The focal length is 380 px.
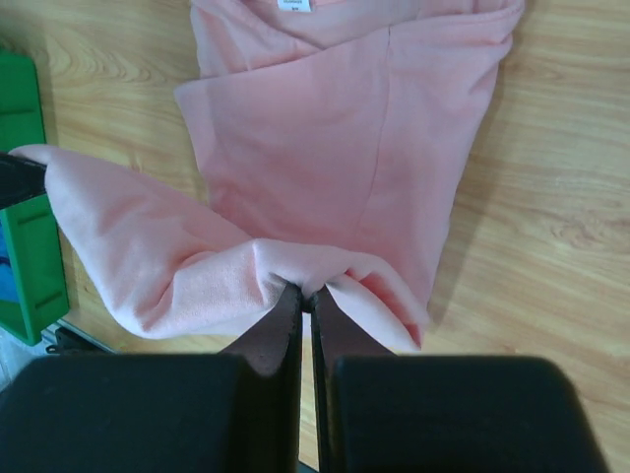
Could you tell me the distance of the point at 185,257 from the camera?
0.584 ft

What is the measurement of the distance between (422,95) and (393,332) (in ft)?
0.46

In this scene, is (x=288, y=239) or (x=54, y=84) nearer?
(x=288, y=239)

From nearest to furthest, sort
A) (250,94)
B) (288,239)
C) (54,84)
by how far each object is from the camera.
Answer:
(250,94) < (288,239) < (54,84)

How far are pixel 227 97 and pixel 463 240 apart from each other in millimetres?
203

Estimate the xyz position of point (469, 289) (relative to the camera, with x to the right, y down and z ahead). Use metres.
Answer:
(0.115, 0.040, 0.277)

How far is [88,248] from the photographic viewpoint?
175mm

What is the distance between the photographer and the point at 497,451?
30mm

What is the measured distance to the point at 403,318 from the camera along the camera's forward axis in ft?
0.67

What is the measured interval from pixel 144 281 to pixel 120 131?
260mm

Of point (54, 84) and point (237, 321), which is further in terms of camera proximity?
point (54, 84)

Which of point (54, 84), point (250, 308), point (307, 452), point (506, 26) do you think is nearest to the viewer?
point (307, 452)

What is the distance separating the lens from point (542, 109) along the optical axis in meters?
0.22

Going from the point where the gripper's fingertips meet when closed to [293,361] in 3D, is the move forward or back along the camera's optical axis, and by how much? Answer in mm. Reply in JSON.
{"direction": "back", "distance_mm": 77}

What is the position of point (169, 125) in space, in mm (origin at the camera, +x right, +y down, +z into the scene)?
(-126, -98, 340)

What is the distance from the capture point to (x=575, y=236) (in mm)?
234

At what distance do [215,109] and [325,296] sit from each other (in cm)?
22.6

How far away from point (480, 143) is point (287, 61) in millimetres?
139

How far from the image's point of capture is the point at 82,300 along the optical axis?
20.67 inches

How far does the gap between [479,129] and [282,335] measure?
20.4 cm

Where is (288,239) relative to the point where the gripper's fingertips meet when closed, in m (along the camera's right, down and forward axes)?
(-0.016, -0.016, 0.156)

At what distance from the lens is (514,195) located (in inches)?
9.46

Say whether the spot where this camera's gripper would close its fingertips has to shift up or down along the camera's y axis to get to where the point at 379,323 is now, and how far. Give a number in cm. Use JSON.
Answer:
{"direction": "down", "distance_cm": 2.0}

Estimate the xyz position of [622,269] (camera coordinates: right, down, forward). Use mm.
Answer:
(190, 21, 229)

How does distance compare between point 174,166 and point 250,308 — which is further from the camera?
point 174,166

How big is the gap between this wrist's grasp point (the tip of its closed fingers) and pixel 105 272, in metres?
0.09

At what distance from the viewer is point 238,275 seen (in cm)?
14.9
